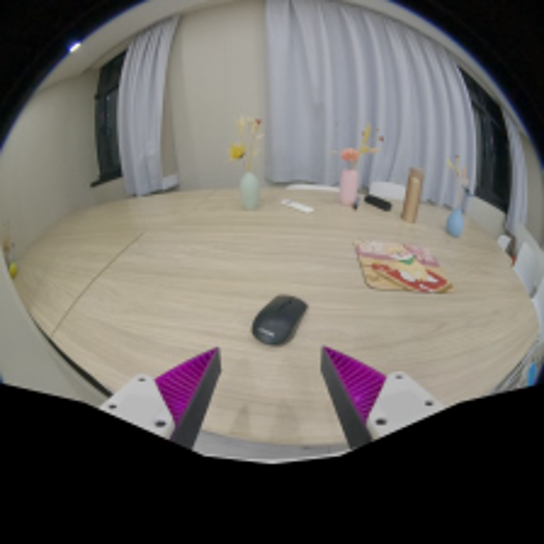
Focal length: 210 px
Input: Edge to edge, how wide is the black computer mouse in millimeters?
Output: About 55 mm.
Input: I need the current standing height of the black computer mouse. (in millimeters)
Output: About 30 mm.
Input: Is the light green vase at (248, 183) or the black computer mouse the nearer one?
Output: The black computer mouse.
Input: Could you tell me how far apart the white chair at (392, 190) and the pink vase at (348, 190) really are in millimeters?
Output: About 734 mm.
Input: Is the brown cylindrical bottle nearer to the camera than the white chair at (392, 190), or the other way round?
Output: The brown cylindrical bottle.
